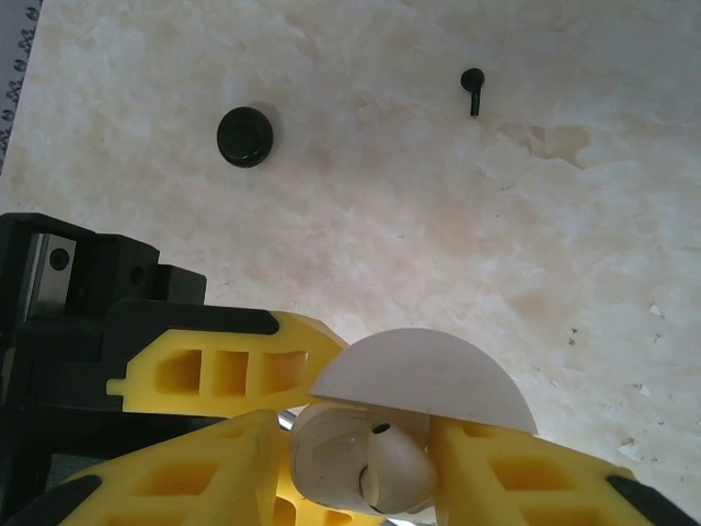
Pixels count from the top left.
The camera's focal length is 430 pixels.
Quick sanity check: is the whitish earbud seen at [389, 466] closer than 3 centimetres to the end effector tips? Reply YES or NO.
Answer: YES
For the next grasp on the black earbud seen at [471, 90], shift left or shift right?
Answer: right
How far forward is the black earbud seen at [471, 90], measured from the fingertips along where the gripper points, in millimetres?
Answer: ~261 millimetres
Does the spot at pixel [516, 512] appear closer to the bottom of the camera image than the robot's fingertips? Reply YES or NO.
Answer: YES
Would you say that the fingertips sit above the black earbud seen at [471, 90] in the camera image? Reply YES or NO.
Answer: NO
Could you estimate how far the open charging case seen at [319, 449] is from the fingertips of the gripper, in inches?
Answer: ~0.4 inches
